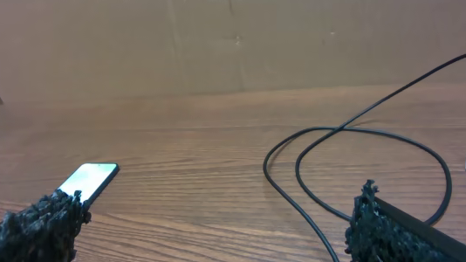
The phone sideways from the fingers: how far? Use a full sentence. With respect to the gripper tips, the lateral displacement of the phone is 200 mm to the left.
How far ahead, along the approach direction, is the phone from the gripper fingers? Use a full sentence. In the pointing direction, the distance still to close between the jaws and the phone is 274 mm.
